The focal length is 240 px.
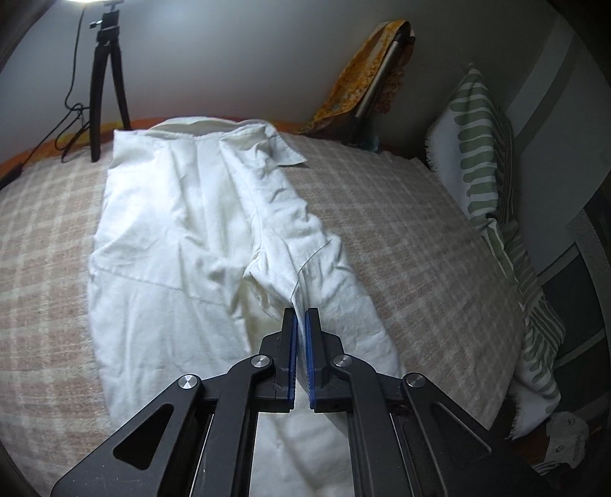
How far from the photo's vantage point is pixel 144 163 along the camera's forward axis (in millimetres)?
201

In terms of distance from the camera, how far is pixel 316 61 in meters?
0.323

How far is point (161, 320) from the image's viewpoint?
0.122 metres

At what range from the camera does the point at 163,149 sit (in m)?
0.221

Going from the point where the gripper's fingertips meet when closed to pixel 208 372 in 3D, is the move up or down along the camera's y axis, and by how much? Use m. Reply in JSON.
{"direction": "down", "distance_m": 0.036}

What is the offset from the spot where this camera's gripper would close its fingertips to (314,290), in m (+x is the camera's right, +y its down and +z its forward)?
(0.009, -0.009, 0.030)

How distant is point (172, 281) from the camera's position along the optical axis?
13.8 cm

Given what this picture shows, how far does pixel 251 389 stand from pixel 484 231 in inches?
26.58

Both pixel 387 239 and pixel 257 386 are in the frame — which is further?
pixel 387 239

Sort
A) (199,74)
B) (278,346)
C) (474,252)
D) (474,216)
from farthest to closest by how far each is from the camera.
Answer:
(474,216) > (474,252) > (199,74) > (278,346)

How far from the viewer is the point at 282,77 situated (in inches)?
13.10

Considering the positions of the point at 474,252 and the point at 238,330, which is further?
the point at 474,252

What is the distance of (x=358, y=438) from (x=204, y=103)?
0.449 metres

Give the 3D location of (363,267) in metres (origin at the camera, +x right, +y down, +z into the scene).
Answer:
(0.066, 0.015, 0.249)

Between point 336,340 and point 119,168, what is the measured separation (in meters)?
0.263

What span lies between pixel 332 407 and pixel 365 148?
0.516 metres

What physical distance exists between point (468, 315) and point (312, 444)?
291 mm

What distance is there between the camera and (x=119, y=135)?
188 mm

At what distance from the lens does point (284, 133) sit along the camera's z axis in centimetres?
36.9

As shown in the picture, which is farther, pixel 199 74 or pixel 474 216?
pixel 474 216

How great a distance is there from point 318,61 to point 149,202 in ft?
1.232

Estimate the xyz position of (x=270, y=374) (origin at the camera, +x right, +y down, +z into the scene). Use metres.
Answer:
(-0.012, 0.044, 0.077)

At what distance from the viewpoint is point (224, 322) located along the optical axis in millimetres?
140

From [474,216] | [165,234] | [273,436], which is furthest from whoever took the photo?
[474,216]

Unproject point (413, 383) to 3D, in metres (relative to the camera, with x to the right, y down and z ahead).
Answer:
(0.038, 0.044, 0.064)

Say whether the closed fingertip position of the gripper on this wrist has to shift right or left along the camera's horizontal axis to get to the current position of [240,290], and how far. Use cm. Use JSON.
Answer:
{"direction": "left", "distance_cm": 4.3}

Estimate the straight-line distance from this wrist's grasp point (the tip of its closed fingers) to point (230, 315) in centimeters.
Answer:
4.9
